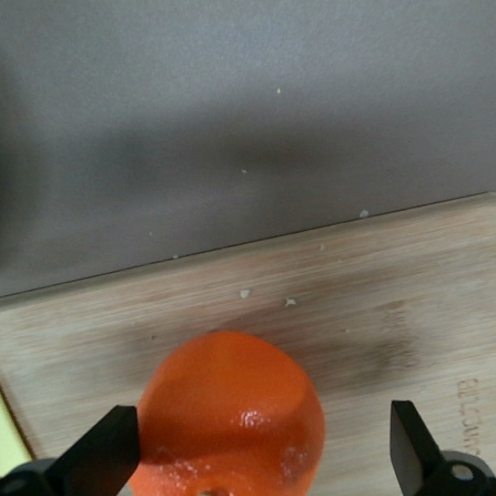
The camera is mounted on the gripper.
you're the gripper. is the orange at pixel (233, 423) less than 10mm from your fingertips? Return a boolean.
False
